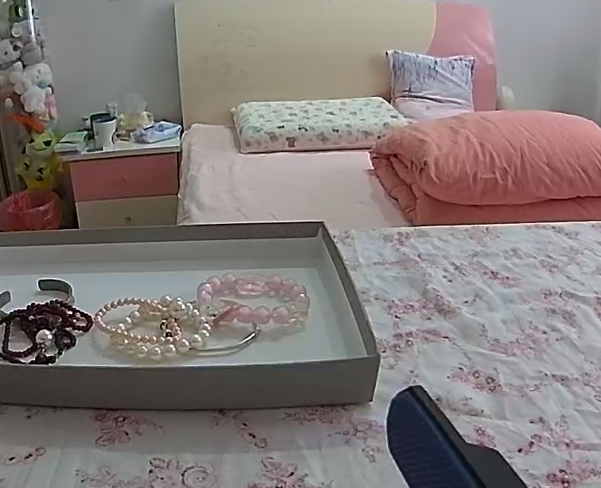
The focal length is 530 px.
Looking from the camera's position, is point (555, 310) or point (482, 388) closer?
point (482, 388)

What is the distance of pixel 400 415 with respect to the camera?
0.361 ft

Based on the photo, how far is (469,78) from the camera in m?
2.269

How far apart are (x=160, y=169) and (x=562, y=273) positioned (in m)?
1.742

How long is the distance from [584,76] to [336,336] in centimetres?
289.7

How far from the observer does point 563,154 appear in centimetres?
124.2

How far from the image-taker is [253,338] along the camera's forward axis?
365mm

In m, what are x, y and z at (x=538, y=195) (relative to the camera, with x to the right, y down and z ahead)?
(0.606, -0.117, 1.232)

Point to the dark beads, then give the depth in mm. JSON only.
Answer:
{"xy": [38, 330], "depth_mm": 344}

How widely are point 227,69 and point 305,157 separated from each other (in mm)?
621

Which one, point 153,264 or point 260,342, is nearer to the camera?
point 260,342

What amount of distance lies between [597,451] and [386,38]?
2.225m

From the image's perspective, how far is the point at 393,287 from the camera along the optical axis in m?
0.440

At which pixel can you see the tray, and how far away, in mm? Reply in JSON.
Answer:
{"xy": [128, 386], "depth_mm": 280}

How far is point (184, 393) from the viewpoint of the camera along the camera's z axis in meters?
0.286

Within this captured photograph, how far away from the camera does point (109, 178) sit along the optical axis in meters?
1.971

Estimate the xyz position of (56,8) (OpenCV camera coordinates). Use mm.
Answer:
(-1017, -1052, 1973)

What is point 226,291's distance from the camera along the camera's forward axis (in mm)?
421

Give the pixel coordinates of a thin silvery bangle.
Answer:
(239, 343)
